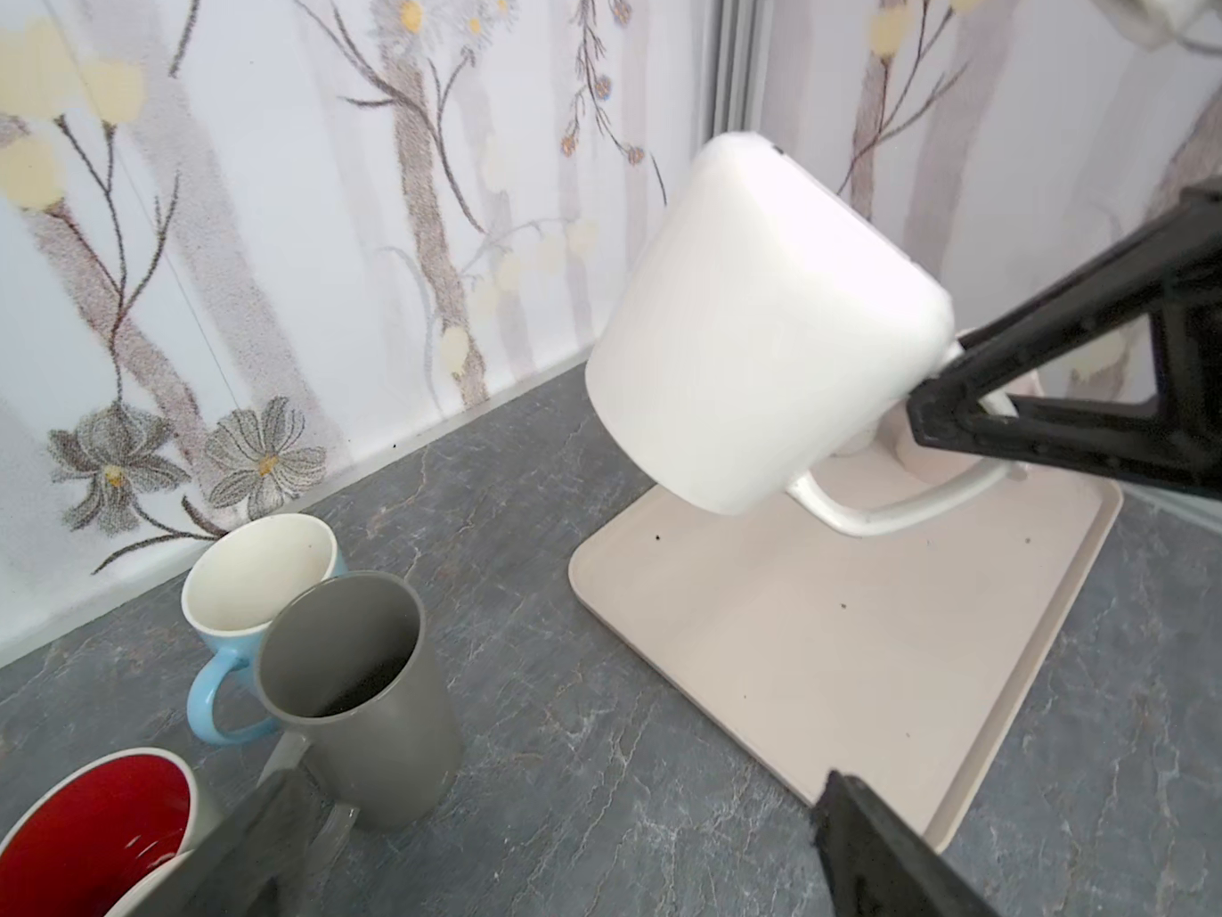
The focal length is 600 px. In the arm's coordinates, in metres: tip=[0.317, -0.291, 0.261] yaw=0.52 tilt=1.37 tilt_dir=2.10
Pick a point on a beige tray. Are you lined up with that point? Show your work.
Beige tray: at (849, 653)
Going straight down, the gripper lands: below the picture
Gap right in the picture: about 0.174 m
Gap up in the picture: about 0.190 m
Picture right, in the arm's axes = (cos(yaw), sin(yaw)) = (cos(0.52), sin(0.52)) = (0.868, 0.497)
Picture up, in the arm's axes = (-sin(yaw), cos(yaw)) = (-0.497, 0.868)
Move = gap right * picture right + gap up * picture up = 0.174 * (0.868, 0.497) + 0.190 * (-0.497, 0.868) = (0.057, 0.251) m
New position = tip + move = (0.317, -0.291) + (0.057, 0.251) = (0.374, -0.040) m
Length of the move = sqrt(0.057^2 + 0.251^2) = 0.257 m
Lined up (within 0.02 m)? 0.257 >= 0.02, so no
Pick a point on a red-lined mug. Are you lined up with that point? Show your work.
Red-lined mug: at (83, 863)
Going straight down, the gripper lands: below the picture
Gap right in the picture: about -0.235 m
Gap up in the picture: about 0.070 m
Picture right, in the arm's axes = (cos(yaw), sin(yaw)) = (cos(0.52), sin(0.52)) = (0.868, 0.497)
Picture up, in the arm's axes = (-sin(yaw), cos(yaw)) = (-0.497, 0.868)
Move = gap right * picture right + gap up * picture up = -0.235 * (0.868, 0.497) + 0.070 * (-0.497, 0.868) = (-0.239, -0.056) m
New position = tip + move = (0.317, -0.291) + (-0.239, -0.056) = (0.078, -0.347) m
Length of the move = sqrt((-0.239)^2 + (-0.056)^2) = 0.245 m
Lined up (within 0.02 m)? 0.245 >= 0.02, so no
